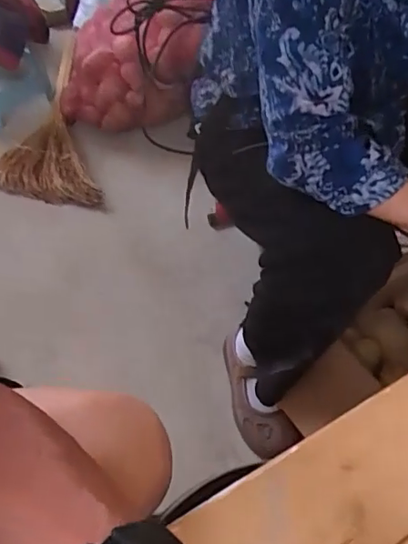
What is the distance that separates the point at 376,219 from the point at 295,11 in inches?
8.92

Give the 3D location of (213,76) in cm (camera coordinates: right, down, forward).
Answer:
(1.3, -27.6, 76.3)

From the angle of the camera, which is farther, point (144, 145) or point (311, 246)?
point (144, 145)

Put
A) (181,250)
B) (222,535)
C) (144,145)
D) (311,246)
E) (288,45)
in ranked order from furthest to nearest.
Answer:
(144,145) → (181,250) → (311,246) → (288,45) → (222,535)

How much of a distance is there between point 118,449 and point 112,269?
761 mm

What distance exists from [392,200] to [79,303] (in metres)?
0.706

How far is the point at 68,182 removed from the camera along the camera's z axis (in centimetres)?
120.8

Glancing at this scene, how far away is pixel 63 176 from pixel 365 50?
29.98 inches

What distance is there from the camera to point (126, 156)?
137.7 centimetres

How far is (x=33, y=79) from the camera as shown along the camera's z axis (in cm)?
141.2

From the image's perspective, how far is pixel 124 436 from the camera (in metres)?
0.375

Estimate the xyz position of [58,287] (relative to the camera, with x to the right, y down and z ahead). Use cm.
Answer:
(-30.2, 3.1, 109.3)

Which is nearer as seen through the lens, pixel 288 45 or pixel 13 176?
pixel 288 45

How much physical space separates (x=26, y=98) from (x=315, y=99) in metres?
1.101

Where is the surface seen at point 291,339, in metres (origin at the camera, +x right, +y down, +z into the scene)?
(0.112, 0.087, 0.693)

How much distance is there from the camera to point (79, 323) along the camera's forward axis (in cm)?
108.1

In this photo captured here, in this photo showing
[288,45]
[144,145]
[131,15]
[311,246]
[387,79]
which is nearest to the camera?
[288,45]

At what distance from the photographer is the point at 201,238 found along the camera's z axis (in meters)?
1.211

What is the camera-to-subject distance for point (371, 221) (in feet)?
1.935

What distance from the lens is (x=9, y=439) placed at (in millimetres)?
307

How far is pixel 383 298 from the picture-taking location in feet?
2.876

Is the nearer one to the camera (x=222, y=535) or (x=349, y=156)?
(x=222, y=535)
